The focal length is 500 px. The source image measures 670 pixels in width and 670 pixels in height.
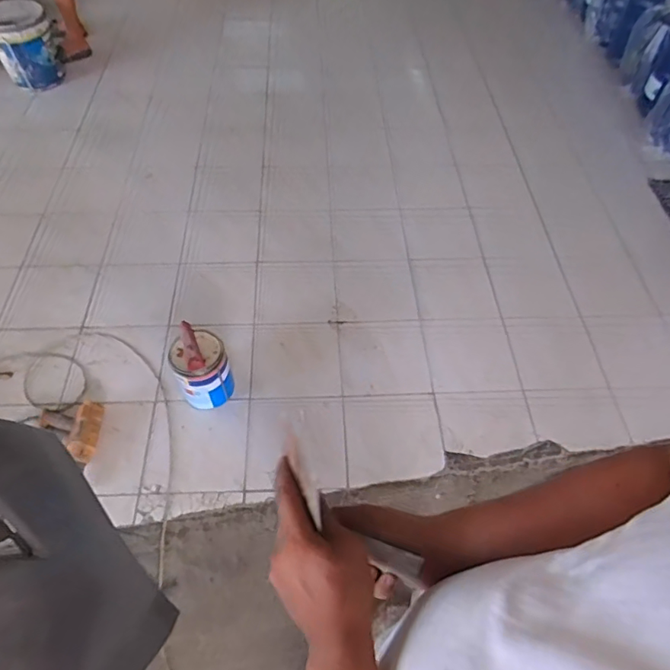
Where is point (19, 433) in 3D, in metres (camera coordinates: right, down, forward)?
(-0.542, 0.169, 0.864)

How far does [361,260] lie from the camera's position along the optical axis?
6.907 feet

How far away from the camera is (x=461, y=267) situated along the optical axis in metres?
2.09

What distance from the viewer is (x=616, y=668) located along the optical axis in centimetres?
22.8

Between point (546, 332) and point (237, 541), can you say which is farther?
point (546, 332)

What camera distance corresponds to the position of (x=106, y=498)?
1.48 m

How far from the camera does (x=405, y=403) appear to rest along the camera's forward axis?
1694 mm

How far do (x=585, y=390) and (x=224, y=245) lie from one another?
150.3cm

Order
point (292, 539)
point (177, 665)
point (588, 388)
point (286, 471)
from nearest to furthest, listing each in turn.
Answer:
point (292, 539)
point (286, 471)
point (177, 665)
point (588, 388)

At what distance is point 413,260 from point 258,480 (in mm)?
1107

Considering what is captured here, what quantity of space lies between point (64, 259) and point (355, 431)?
4.955 feet

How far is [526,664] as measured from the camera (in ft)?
0.90

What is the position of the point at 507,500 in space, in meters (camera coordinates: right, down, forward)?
(0.159, 0.153, 0.465)

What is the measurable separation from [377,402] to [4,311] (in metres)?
1.44

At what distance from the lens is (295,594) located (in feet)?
1.30

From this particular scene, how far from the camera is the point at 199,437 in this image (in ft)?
5.30

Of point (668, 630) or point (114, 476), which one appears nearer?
point (668, 630)

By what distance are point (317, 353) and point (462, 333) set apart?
55.2 cm

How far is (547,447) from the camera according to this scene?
5.334 feet

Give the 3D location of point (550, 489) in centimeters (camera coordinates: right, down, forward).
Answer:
(19.0, 13.6, 44.4)

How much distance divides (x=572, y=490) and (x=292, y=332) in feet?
4.85

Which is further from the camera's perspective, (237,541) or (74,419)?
(74,419)

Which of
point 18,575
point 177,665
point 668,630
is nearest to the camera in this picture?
point 668,630
